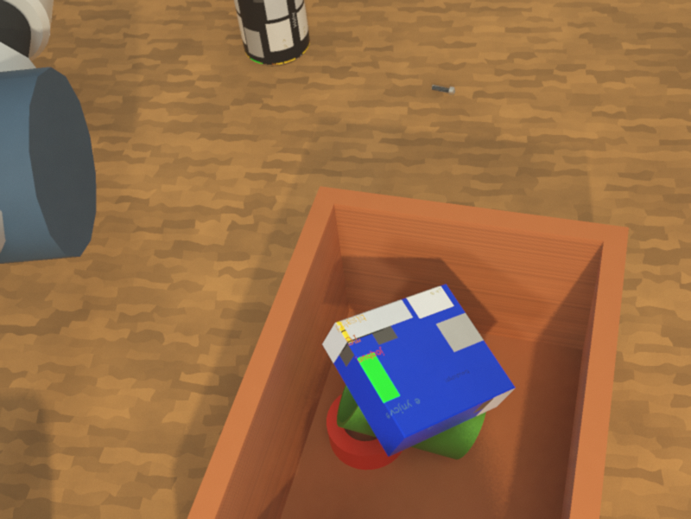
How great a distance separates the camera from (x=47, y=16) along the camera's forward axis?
0.59 m

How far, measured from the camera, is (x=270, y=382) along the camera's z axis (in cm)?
52.0

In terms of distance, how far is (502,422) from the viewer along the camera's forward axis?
614 millimetres

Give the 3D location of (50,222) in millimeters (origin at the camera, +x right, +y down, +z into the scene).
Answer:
(-150, -19, 464)

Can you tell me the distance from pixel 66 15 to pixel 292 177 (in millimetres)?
373

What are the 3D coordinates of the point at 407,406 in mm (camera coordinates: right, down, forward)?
(34, 80, 498)

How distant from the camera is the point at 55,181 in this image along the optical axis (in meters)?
0.48

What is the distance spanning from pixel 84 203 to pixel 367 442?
234mm

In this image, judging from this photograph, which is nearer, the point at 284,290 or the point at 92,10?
the point at 284,290

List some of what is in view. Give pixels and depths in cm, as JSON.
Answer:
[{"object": "box", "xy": [416, 368], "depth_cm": 51.5}]

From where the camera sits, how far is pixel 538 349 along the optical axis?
2.130 ft

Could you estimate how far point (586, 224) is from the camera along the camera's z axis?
0.57 m

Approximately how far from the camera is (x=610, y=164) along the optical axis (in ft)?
2.51

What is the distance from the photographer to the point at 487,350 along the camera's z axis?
53.9cm

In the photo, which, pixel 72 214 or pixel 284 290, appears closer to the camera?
pixel 72 214

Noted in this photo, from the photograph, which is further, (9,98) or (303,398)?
(303,398)

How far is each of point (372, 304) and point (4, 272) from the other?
12.21 inches

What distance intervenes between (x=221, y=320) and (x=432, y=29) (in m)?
0.39
